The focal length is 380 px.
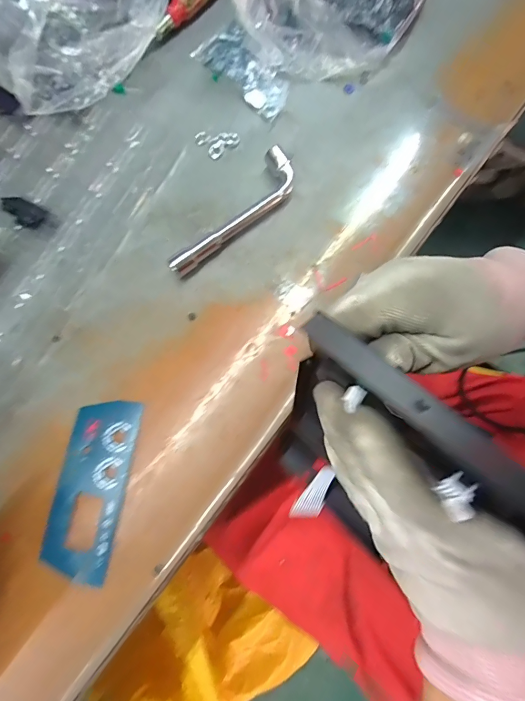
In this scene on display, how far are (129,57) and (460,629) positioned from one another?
0.536 meters

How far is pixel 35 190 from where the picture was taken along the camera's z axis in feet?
1.270

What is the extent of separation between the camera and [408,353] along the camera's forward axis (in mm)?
199

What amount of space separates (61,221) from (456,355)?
375mm

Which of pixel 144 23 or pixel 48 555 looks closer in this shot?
pixel 48 555

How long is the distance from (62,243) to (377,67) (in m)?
0.384

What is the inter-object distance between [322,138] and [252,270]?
0.165m

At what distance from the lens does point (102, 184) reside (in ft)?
1.264

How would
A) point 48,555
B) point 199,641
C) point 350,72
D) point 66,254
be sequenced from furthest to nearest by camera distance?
point 199,641, point 350,72, point 66,254, point 48,555

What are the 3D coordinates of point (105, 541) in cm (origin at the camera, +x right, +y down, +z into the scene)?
(-12.8, 15.5, 30.6)

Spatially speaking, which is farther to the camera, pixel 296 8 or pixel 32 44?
pixel 296 8

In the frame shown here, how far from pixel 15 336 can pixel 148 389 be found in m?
0.137

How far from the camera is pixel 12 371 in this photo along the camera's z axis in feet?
1.133

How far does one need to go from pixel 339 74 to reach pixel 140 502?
18.60 inches

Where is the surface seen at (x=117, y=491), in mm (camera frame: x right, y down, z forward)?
(-121, 118, 316)

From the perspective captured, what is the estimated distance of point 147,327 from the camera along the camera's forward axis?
355 mm

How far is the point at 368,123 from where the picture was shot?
39.2 centimetres

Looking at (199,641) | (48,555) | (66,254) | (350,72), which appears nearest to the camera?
(48,555)

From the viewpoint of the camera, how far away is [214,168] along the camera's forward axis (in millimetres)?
393

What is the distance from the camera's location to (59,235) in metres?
0.372

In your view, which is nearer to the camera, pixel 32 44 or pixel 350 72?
pixel 32 44

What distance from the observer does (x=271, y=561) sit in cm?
47.4

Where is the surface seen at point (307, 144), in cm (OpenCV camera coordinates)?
(4.6, -21.4, 39.3)
